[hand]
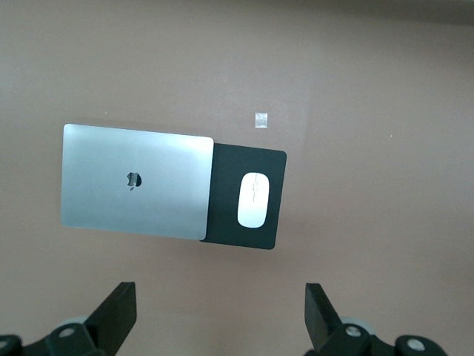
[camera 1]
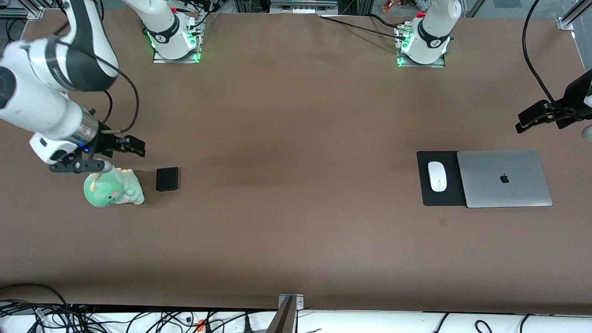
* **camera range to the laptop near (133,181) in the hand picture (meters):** 0.581
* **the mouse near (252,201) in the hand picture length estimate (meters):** 0.116
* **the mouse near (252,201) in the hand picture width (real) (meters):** 0.061
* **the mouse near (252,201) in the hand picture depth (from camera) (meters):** 0.593
